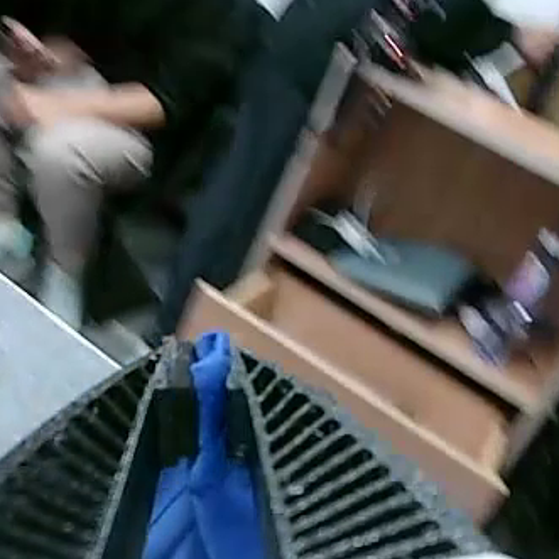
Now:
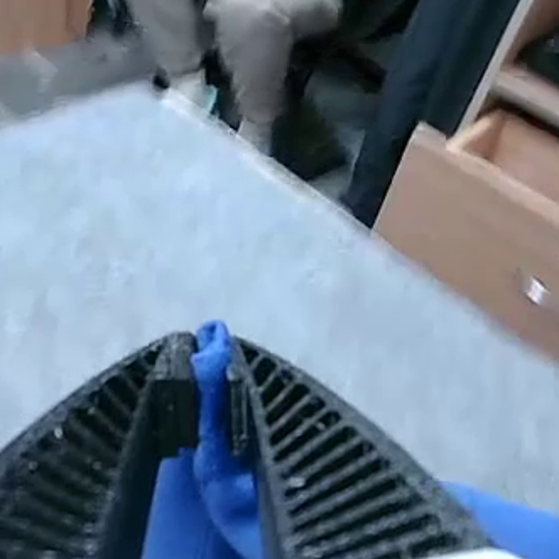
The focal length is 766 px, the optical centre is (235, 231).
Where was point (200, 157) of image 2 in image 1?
[12, 317]
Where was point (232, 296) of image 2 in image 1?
hidden
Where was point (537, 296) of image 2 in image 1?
hidden
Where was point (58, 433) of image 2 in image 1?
on the gripper
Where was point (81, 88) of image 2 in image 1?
out of view
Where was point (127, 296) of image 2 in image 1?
out of view
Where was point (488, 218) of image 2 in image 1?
hidden
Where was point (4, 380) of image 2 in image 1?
out of view
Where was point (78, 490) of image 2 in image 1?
on the gripper
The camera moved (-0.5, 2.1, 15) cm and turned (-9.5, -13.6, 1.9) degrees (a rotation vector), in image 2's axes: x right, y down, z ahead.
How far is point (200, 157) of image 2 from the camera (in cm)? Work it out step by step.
Match in image 1: (12, 317)
Lens distortion: small
With the camera's turn undone = (12, 317) rotated by (9.5, 13.6, -1.9) degrees = (202, 192)
Disparity in y = 192 - 157 = 35 px
Pixels from centre = 192 - 231 = -39 px
Depth = (focal length * move down - pixels from centre * move ahead) / disparity = (766 * 2.1 - (-39) * 15) / 35 = (1608.6 - (-585)) / 35 = 2193.6 / 35 = 62.7 cm
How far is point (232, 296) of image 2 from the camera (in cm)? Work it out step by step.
Match in image 1: hidden, so can't triangulate
Depth ≈ 51.1 cm
